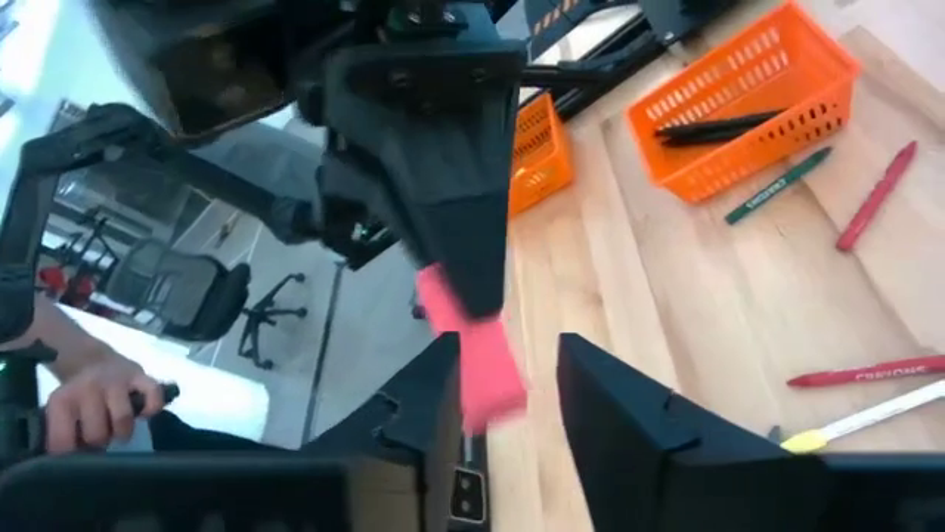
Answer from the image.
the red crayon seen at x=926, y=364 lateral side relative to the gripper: Right
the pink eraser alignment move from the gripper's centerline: Left: 3 millimeters, then down: 25 millimeters
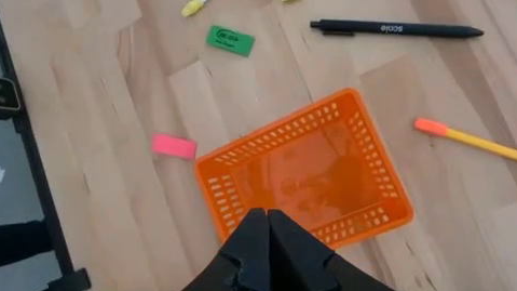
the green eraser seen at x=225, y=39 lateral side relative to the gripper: Left
